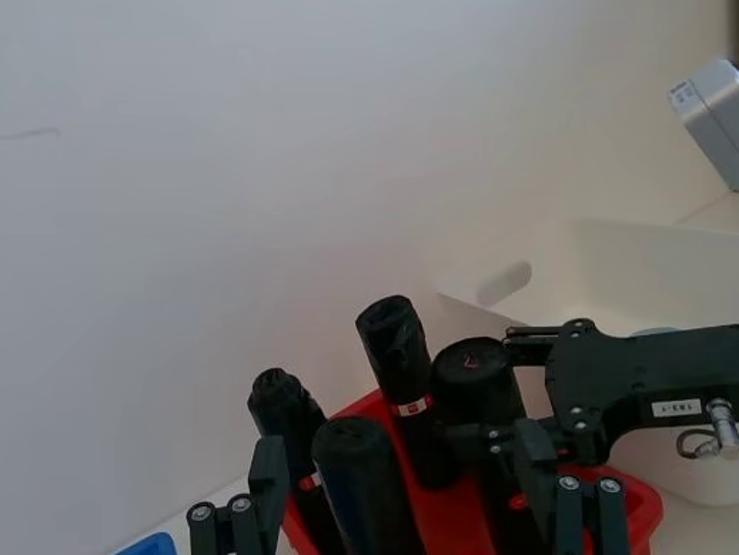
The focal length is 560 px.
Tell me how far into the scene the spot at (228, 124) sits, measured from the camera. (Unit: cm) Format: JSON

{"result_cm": 47.7}

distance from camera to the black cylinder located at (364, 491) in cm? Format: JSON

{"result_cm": 27.8}

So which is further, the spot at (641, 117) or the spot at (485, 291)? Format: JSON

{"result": "spot at (641, 117)"}

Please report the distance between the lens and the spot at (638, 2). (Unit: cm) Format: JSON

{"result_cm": 66.8}

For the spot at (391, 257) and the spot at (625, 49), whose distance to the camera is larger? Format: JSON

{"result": "spot at (625, 49)"}

